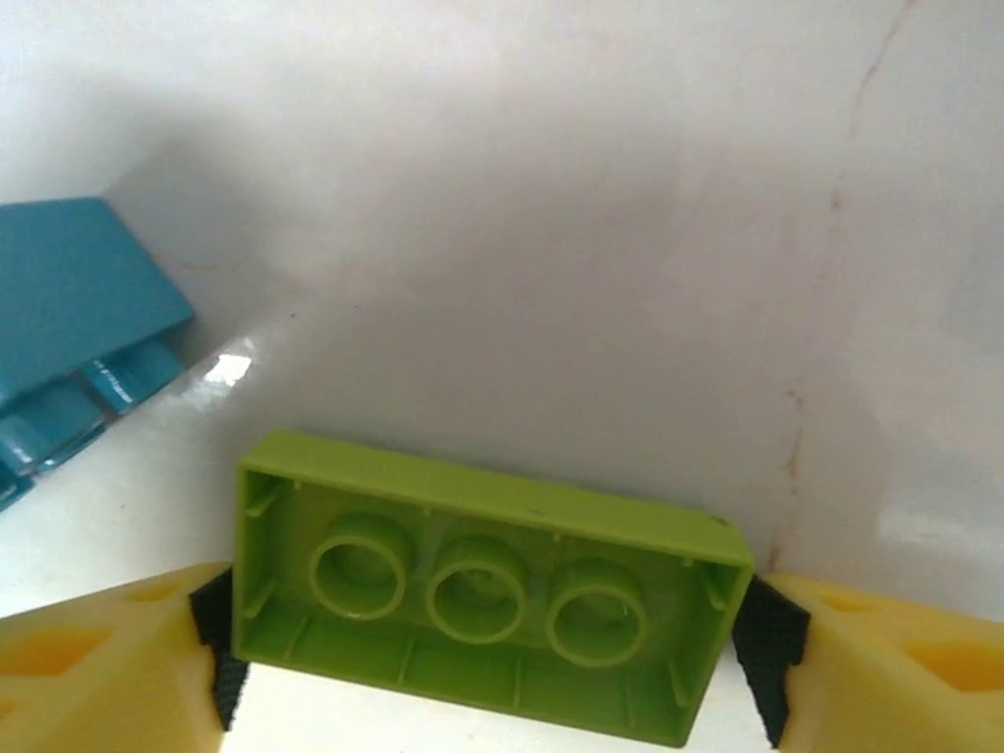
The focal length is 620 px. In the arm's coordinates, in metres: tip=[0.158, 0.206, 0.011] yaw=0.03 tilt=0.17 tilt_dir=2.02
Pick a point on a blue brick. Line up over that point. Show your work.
Blue brick: pixel (71, 338)
Going straight down, the gripper lands at: (507, 596)
Error right in the picture ≈ -0.047 m
Error up in the picture ≈ 0.044 m
Picture right, in the arm's axes = (cos(yaw), sin(yaw)) = (cos(0.03), sin(0.03)) = (1.000, 0.030)
Picture up, in the arm's axes = (-sin(yaw), cos(yaw)) = (-0.030, 1.000)
Move = error right · picture right + error up · picture up = -0.047 · (1.000, 0.030) + 0.044 · (-0.030, 1.000) = (-0.048, 0.043) m
Goal = tip + move = (0.158, 0.206) + (-0.048, 0.043) = (0.110, 0.249) m
Length of the move = √((-0.048)² + 0.043²) = 0.064 m
Lined up already (within 0.02 m)? 0.064 ≥ 0.02, so no
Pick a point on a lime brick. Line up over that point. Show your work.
Lime brick: pixel (487, 606)
Going straight down, the gripper lands at: (507, 596)
Error right in the picture ≈ -0.003 m
Error up in the picture ≈ 0.005 m
Picture right, in the arm's axes = (cos(yaw), sin(yaw)) = (cos(0.03), sin(0.03)) = (1.000, 0.030)
Picture up, in the arm's axes = (-sin(yaw), cos(yaw)) = (-0.030, 1.000)
Move = error right · picture right + error up · picture up = -0.003 · (1.000, 0.030) + 0.005 · (-0.030, 1.000) = (-0.003, 0.005) m
Goal = tip + move = (0.158, 0.206) + (-0.003, 0.005) = (0.155, 0.211) m
Length of the move = √((-0.003)² + 0.005²) = 0.006 m
Lined up already (within 0.02 m)? 0.006 < 0.02, so yes
